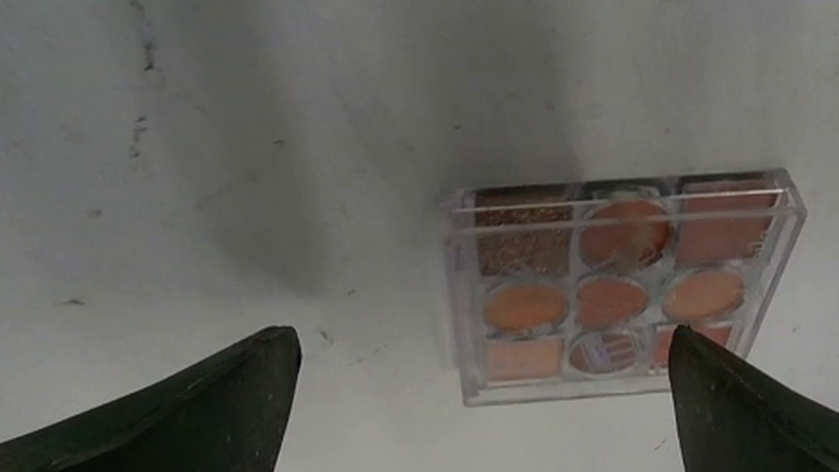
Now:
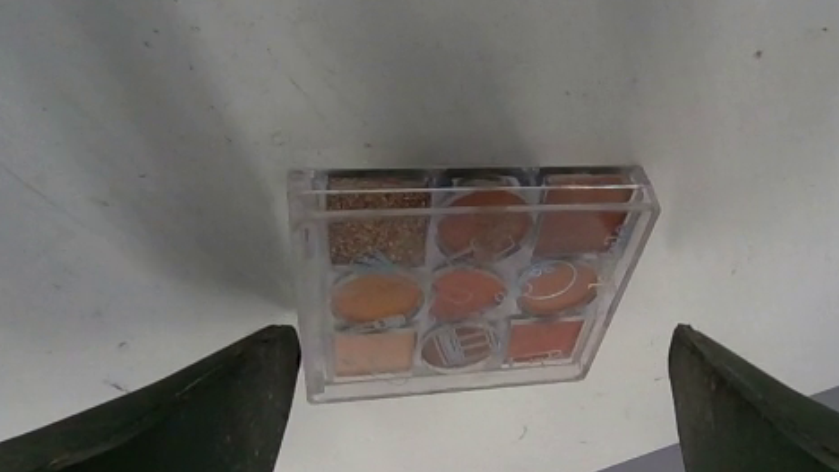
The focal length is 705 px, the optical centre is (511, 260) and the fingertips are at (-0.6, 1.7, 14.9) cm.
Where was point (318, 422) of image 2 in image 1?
[468, 422]
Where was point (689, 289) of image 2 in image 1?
out of view
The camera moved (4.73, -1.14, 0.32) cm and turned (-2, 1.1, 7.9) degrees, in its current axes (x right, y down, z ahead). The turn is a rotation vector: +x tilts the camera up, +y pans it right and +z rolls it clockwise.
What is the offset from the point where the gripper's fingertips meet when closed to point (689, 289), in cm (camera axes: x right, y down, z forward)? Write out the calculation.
In image 1: out of view, so can't triangulate
Depth by eye: about 18.4 cm
Right of the camera = (x - centre x) * depth / focal length = (689 - 511) * 18.4 / 705 = 4.6 cm
Down from the camera = (y - centre y) * depth / focal length = (289 - 260) * 18.4 / 705 = 0.8 cm
Offset = (right, down, depth) - fingertips = (4.6, 0.8, 18.4) - (-0.6, 1.7, 14.9) = (5.2, -0.9, 3.5) cm
Between the fingers? no
